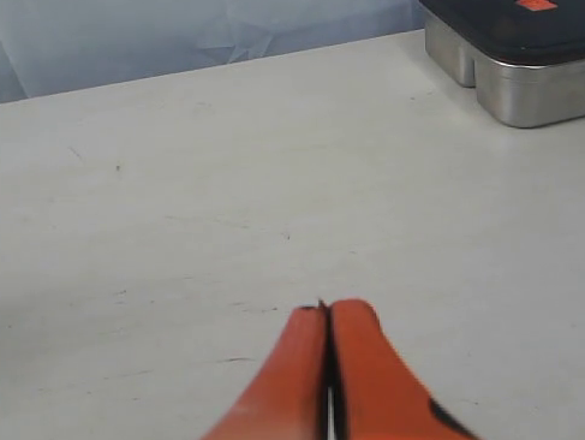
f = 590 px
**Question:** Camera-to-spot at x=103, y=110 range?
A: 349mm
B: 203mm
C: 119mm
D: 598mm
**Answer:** D

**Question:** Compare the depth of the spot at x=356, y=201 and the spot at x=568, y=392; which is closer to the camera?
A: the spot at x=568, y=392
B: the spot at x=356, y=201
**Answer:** A

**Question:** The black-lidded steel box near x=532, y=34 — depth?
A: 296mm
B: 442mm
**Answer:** B

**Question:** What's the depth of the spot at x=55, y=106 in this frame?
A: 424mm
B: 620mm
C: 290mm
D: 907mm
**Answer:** B

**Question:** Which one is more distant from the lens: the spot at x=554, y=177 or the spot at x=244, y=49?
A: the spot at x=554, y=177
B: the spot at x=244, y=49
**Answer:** B

